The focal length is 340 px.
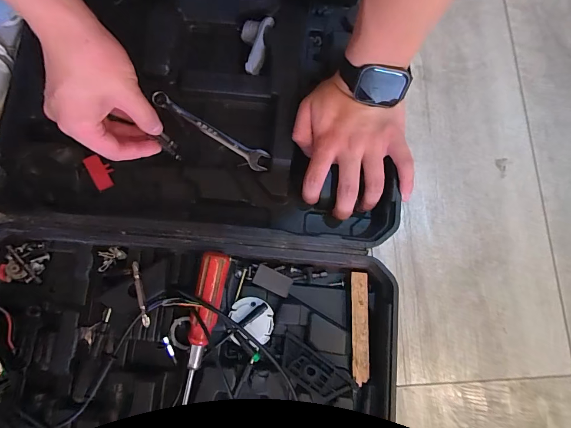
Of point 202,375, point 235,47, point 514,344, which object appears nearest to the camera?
point 202,375

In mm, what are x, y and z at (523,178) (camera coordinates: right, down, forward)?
(277, -41, 402)

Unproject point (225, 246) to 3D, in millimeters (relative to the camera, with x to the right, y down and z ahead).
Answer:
(-59, 32, 337)

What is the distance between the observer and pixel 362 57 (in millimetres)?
305

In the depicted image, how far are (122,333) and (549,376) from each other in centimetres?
43.7

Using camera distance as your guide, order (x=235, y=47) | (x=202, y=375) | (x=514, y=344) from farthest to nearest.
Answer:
(x=235, y=47) > (x=514, y=344) > (x=202, y=375)

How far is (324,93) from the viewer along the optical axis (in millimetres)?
350

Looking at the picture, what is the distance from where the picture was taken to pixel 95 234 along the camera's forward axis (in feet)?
1.118

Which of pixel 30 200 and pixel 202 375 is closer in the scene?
pixel 202 375

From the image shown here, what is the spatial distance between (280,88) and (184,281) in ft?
0.770

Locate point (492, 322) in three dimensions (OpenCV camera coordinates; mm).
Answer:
(224, 118, 375)

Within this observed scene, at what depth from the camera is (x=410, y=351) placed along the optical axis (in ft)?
1.203

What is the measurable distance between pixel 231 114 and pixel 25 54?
235 mm

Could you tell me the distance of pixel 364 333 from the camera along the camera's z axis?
1.134 feet

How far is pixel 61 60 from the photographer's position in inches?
10.32

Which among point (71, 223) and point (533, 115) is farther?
point (533, 115)

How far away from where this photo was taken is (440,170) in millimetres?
403

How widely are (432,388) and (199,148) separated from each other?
0.363m

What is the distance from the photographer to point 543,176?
40.5 cm

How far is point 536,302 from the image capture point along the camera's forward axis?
1.236ft

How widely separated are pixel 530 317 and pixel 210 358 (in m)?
0.342

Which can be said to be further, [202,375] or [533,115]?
[533,115]

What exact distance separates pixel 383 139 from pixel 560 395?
32.3 centimetres
